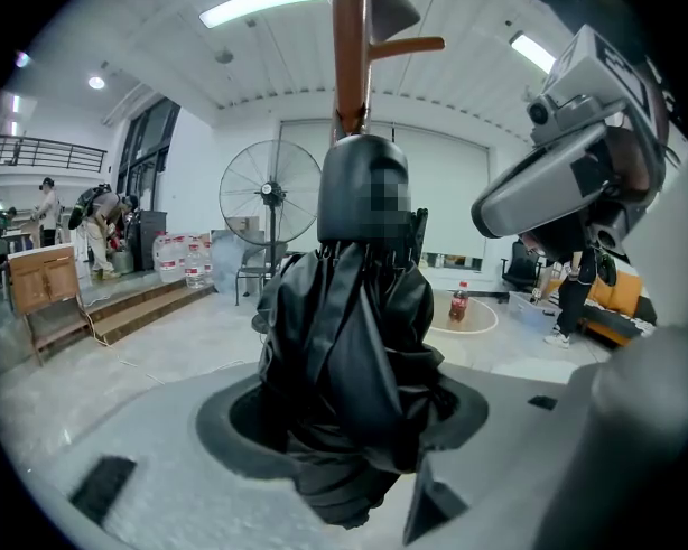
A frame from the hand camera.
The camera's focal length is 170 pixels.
From the camera, how far is point (456, 316)? Round it. Reply in plain English.
2 ft.
From the camera, how far is point (257, 260)? Round it. Reply in plain English.
6 ft.
From the camera, how far is point (424, 259)? Round it. Reply in plain English.
8 ft.
From the camera, how far is point (225, 233)? Round it. Reply in plain English.
6 ft.
From the camera, how far is point (254, 316)? Round it. Reply in plain English.
4 ft.
